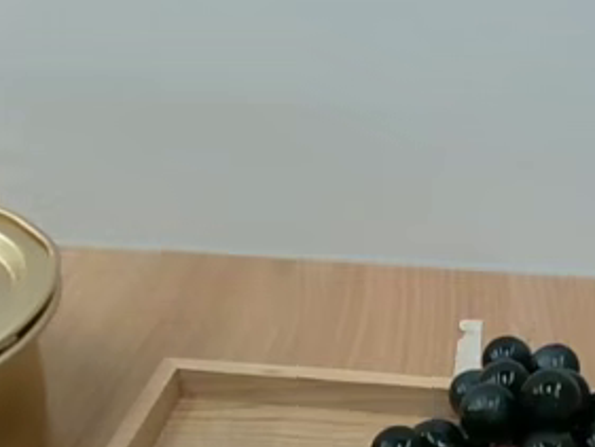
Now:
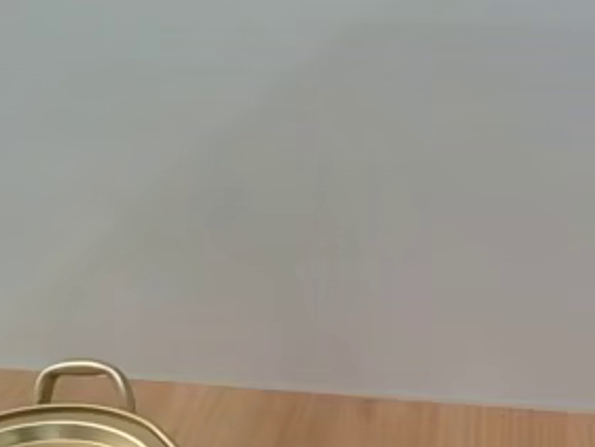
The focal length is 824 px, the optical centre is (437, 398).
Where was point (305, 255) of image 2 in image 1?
[213, 71]
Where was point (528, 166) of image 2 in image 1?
out of view
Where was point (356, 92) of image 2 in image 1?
out of view
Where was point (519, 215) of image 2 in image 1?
[456, 14]
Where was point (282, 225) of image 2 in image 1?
[186, 31]
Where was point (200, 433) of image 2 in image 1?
[87, 288]
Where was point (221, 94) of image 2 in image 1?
out of view
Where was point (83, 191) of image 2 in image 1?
out of view
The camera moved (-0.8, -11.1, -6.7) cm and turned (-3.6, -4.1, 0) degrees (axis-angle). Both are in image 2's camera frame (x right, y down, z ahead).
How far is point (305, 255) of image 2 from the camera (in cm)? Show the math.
Same point in image 1: (213, 71)
Lens distortion: small
Corrected for the turn = (213, 71) rotated by (3.6, 4.1, 0) degrees = (270, 16)
Parallax in y = 16 - 255 = -239 px
Pixels from centre = 16 - 398 = -382 px
Depth = (focal length * move down - pixels from centre * move ahead) / parallax = (824 * (-11.1) - (-382) * (-6.7)) / (-239) = (-9146.4 - 2559.4) / (-239) = -11705.8 / (-239) = 49.0 cm
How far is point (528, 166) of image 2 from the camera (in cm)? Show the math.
Same point in image 1: out of view, so can't triangulate
Depth ≈ 43.4 cm
